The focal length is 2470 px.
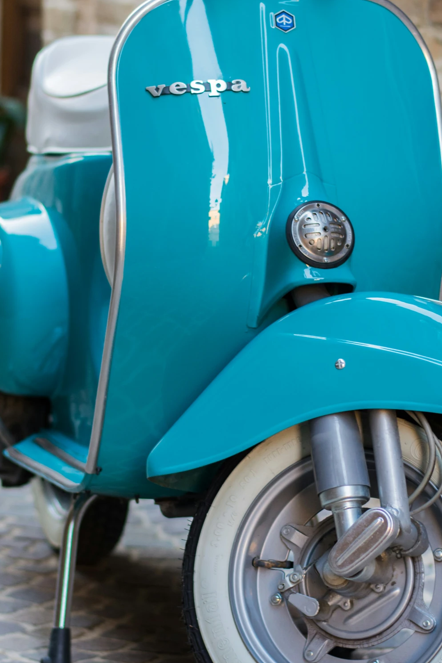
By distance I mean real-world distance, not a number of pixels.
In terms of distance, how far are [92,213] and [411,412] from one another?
121 centimetres

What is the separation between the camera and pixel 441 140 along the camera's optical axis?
464 centimetres

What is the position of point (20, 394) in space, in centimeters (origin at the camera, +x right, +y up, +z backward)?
(-42, -13, -519)

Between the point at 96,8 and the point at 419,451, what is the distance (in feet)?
21.5

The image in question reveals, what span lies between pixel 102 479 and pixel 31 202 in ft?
3.51

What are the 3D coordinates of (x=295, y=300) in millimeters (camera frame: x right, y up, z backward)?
(131, 54, -4338)

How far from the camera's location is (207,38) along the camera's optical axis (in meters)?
4.36

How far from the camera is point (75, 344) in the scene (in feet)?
16.6

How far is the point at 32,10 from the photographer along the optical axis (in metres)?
12.8

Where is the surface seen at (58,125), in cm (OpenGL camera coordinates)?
(-35, 45, -538)

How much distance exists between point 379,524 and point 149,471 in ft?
2.02

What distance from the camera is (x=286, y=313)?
14.4ft

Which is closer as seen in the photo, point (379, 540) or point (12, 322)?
point (379, 540)

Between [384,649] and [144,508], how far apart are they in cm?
271

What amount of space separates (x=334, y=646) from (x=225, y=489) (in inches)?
12.5

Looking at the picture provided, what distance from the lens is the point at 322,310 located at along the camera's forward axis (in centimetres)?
411

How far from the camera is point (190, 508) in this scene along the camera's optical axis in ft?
14.7

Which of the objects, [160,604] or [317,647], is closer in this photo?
[317,647]

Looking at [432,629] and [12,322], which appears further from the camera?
[12,322]

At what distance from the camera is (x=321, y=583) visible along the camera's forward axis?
4082 millimetres

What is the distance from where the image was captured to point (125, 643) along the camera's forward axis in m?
5.18
